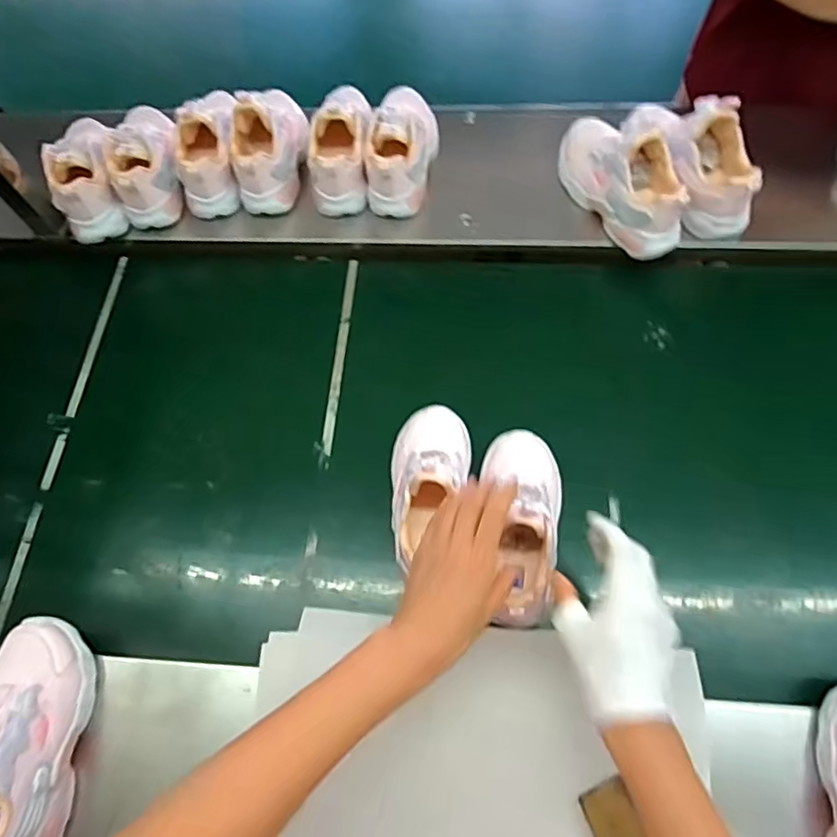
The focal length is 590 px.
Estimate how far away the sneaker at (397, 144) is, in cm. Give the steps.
Edges: (417, 91), (380, 216)
Physical span across the view ≈ 16.7 cm
Apparent span = √((417 - 380)² + (216 - 91)²) = 130 px
Depth = focal length · physical span / apparent span = 590 · 16.7 / 130 = 75.8 cm
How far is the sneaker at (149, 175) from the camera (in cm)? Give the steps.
Edges: (135, 107), (151, 229)
Physical span across the view ≈ 15.9 cm
Apparent span = √((151 - 135)² + (229 - 107)²) = 123 px
Depth = focal length · physical span / apparent span = 590 · 15.9 / 123 = 76.3 cm
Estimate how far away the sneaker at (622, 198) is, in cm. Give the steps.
Edges: (649, 123), (649, 260)
Physical span across the view ≈ 15.9 cm
Apparent span = 260 - 123 = 137 px
Depth = focal length · physical span / apparent span = 590 · 15.9 / 137 = 68.5 cm
